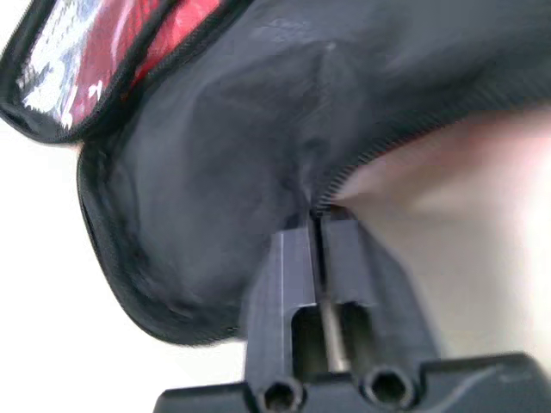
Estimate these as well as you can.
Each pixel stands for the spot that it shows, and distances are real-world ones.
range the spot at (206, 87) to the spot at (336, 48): 0.049 m
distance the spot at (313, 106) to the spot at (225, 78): 0.036 m
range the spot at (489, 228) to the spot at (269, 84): 0.085 m
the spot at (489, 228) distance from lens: 0.105 m
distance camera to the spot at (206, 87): 0.127 m
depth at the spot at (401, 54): 0.111 m
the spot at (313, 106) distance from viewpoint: 0.113 m
